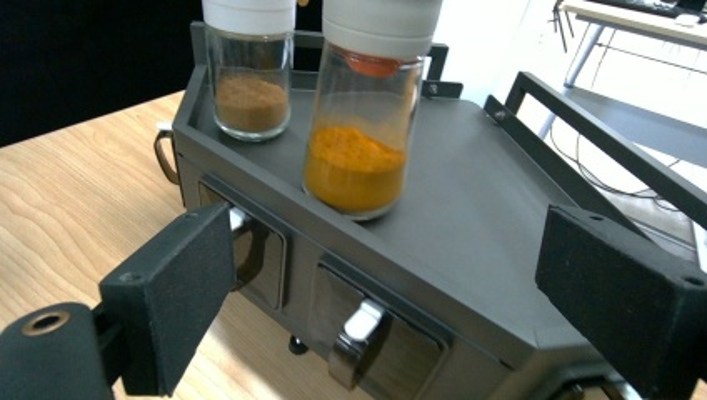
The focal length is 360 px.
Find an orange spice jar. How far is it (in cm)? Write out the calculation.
Position in the image: (367, 107)
Edge pixels: (315, 100), (415, 112)
Size in the image = √((415 − 315)² + (112 − 100)²) = 101 px
Actual size ≈ 5.4 cm
Distance = focal length × actual size ÷ size in the image = 360 × 5.4 ÷ 101 = 19.2 cm
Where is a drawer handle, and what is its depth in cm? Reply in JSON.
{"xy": [354, 332], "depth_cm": 18.4}
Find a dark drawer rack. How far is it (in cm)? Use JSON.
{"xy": [501, 232], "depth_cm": 24.1}
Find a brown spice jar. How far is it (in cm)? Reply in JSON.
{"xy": [250, 75], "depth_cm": 24.5}
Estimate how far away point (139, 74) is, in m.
1.242
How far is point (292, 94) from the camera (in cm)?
36.4
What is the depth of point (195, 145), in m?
0.241
